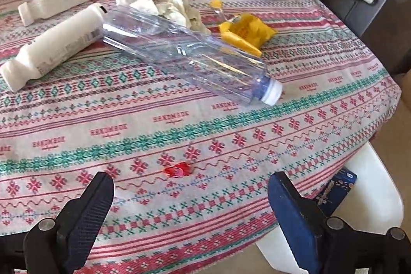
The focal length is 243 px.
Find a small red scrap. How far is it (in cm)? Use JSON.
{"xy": [177, 169], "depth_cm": 24.5}
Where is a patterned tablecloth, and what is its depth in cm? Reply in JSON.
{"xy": [129, 122], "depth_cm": 26.6}
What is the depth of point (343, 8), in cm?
55.1
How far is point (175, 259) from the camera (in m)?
0.202
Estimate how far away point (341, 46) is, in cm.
41.4
